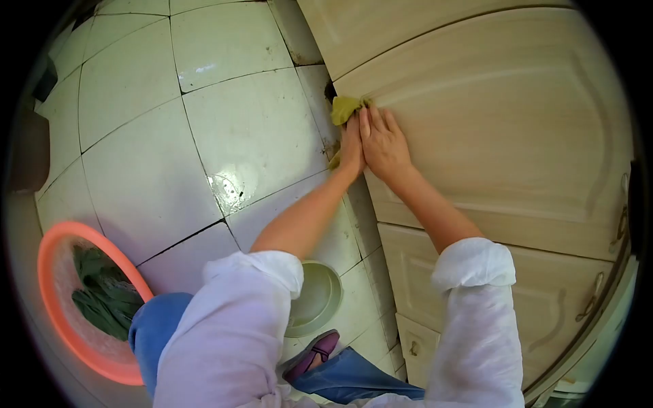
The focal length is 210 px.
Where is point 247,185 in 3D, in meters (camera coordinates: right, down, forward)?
(-0.171, -0.051, 0.439)

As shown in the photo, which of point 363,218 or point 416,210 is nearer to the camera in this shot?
point 416,210

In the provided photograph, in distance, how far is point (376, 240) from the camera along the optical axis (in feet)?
2.114

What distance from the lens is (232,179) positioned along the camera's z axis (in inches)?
16.63

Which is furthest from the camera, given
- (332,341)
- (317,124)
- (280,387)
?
(332,341)

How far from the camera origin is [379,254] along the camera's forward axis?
657 millimetres

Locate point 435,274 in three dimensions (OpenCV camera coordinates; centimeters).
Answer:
(14.1, 8.5, 23.1)

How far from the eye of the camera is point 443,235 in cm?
24.4

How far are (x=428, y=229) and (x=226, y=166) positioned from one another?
406 millimetres

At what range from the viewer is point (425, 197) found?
27.3cm

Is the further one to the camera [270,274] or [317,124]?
[317,124]

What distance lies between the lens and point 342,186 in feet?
1.176

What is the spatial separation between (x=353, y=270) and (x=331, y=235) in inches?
5.97

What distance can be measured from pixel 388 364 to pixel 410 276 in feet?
2.379

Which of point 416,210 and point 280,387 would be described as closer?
point 280,387

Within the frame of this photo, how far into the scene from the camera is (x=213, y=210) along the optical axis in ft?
1.327

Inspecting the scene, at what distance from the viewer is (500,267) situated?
0.169 m

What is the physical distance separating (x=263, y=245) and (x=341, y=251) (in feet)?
1.109

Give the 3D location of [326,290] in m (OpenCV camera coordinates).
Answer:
(0.004, 0.215, 0.519)

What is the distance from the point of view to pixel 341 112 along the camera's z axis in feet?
1.301

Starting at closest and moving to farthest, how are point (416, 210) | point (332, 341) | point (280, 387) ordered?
point (280, 387)
point (416, 210)
point (332, 341)

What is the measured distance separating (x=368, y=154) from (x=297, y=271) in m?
0.227

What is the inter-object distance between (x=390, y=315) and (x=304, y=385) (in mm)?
451
